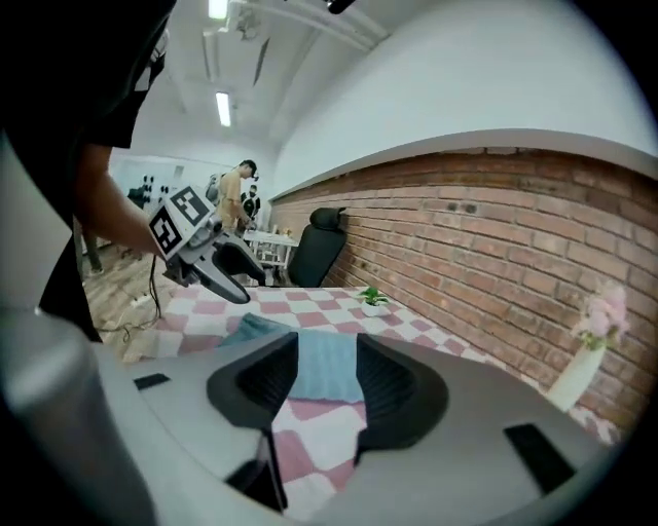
Quick one: how much further out is pixel (257,239) than pixel (441,269)? Roughly is fine. Answer: 1031mm
What's the depth of pixel (353,360) in this frame? Roughly is fine. Answer: 291mm
Find the depth of pixel (336,141). Roughly is fine. Answer: 1027mm
distance camera pixel (202,180)
Roughly is fine. Answer: 2976mm
checking depth order, pixel (195,189) or pixel (223,330) nearer the camera? Answer: pixel (195,189)
